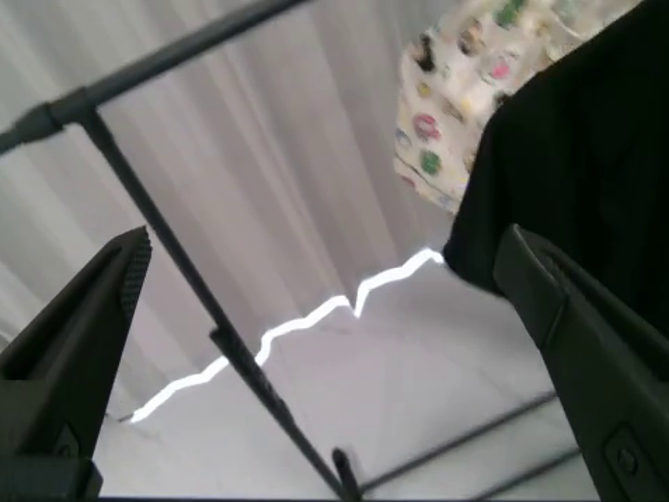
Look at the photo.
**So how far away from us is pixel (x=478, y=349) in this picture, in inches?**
Somewhere near 55.6 in.

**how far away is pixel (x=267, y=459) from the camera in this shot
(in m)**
Approximately 1.342 m.

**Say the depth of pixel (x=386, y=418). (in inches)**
Its depth is about 52.4 in.

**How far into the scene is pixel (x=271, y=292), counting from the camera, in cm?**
165.2 cm or so.

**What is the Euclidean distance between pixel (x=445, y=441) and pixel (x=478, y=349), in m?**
Straight line: 0.311 m.

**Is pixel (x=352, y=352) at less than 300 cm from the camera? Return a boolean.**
true

